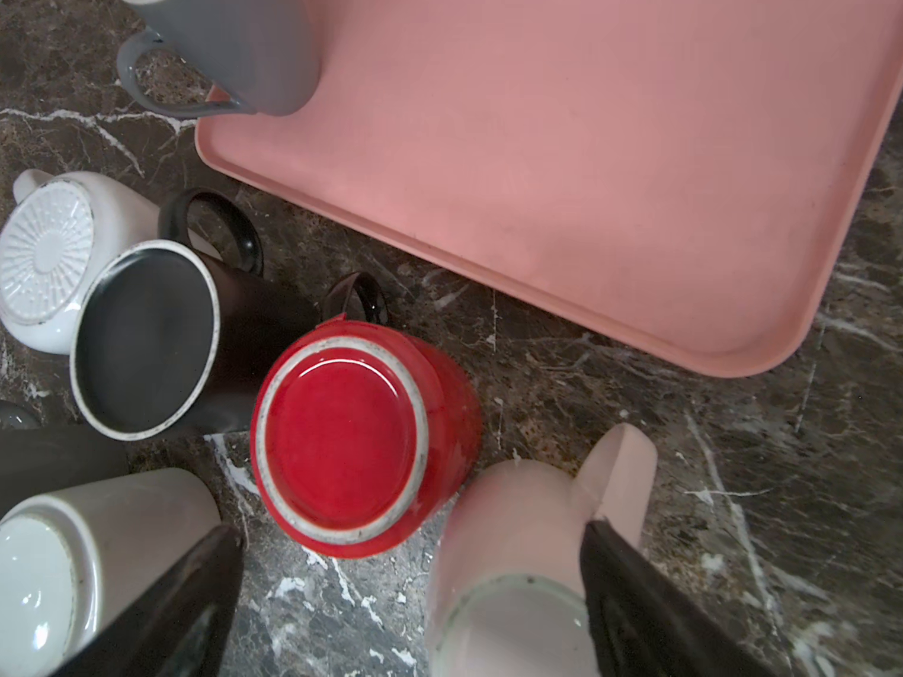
### If the aim is to nudge the red mug at (x=368, y=408) so it ends up further from the black mug at (x=186, y=325), should the gripper contact the red mug at (x=368, y=408) on its right or left side from the camera's perspective?
left

### To drag the grey mug at (x=226, y=16) away from the red mug at (x=368, y=408), should I pull it rightward in the picture?
no

### From the camera's view, to sweep the grey mug at (x=226, y=16) away from the gripper, do you sweep to the left?
yes

### Which vertical edge of the picture, right or left, is furthest from the black mug at (x=186, y=325)?
right

